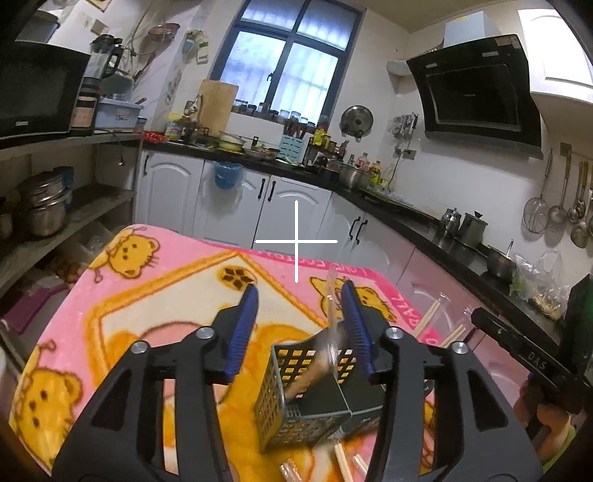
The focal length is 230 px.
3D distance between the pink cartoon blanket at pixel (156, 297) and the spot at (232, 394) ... 0.218 m
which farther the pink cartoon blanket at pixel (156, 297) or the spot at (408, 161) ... The spot at (408, 161)
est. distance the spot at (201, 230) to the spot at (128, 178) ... 0.615 m
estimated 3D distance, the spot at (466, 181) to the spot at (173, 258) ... 1.440 m
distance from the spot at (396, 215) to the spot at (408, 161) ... 0.930 m
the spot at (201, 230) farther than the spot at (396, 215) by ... 0.488 m
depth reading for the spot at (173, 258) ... 0.459 m
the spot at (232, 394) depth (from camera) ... 0.229 m
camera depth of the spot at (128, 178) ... 1.119 m
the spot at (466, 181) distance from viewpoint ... 1.035 m
